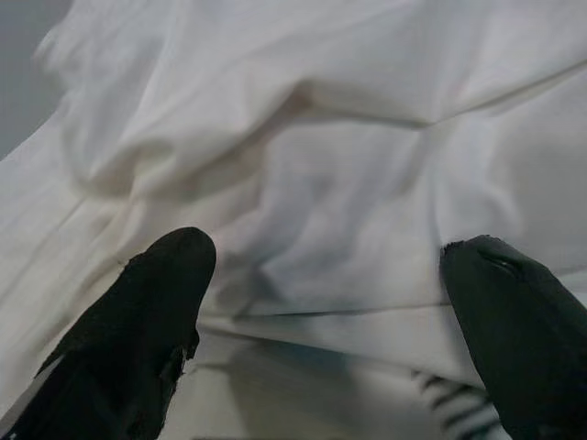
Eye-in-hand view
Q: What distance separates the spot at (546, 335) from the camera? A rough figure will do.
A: ~7 cm
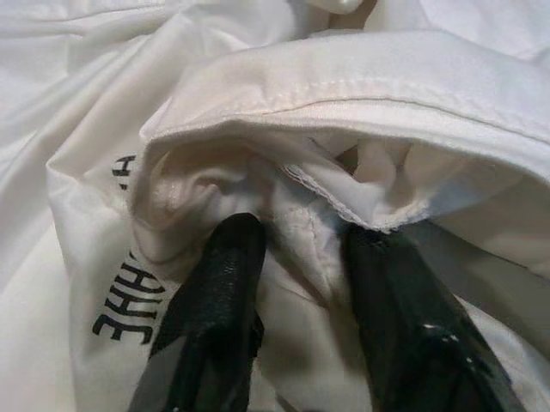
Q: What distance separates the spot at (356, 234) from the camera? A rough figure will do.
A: ~8 cm
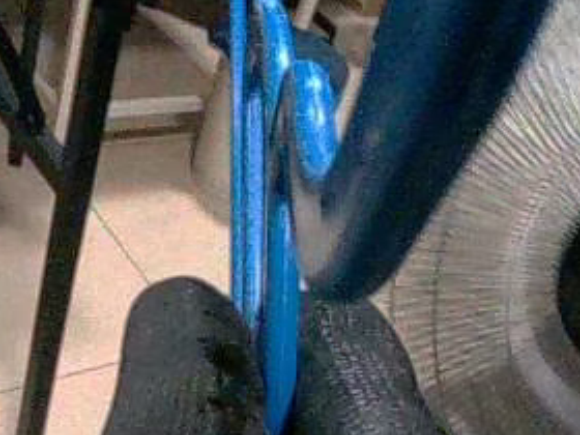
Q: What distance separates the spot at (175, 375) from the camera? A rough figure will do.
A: ~7 cm
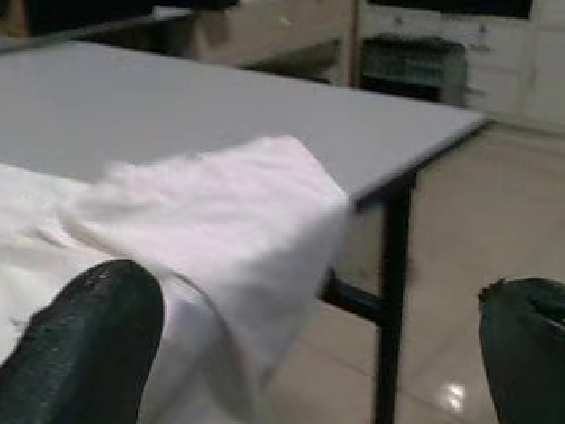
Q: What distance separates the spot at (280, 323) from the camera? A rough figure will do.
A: ~37 cm
